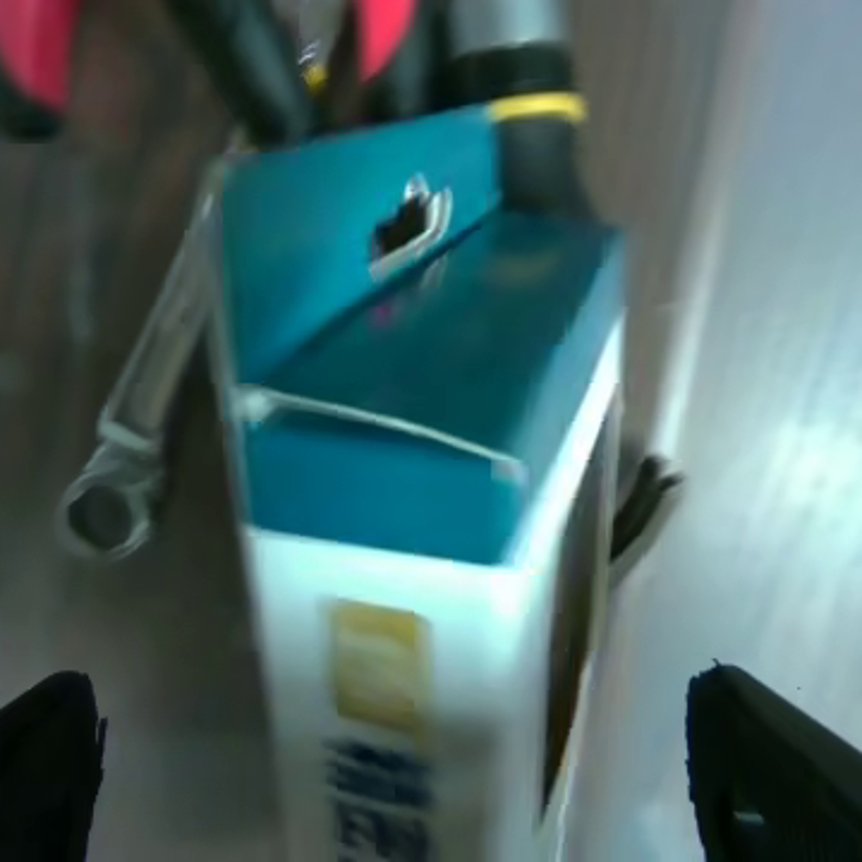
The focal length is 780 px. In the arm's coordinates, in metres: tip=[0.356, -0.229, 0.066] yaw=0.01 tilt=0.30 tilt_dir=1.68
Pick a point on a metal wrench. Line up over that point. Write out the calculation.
Metal wrench: at (140, 432)
Going straight down, the gripper lands at: (427, 535)
Gap right in the image: about -0.061 m
Gap up in the image: about 0.023 m
Image right, in the arm's axes = (cos(yaw), sin(yaw)) = (cos(0.01), sin(0.01)) = (1.000, 0.010)
Image up, in the arm's axes = (-sin(yaw), cos(yaw)) = (-0.010, 1.000)
Move = gap right * image right + gap up * image up = -0.061 * (1.000, 0.010) + 0.023 * (-0.010, 1.000) = (-0.061, 0.022) m
Goal = tip + move = (0.356, -0.229) + (-0.061, 0.022) = (0.295, -0.207) m
Length of the move = sqrt((-0.061)^2 + 0.022^2) = 0.065 m
Lined up before the move (within 0.02 m)? 0.065 >= 0.02, so no
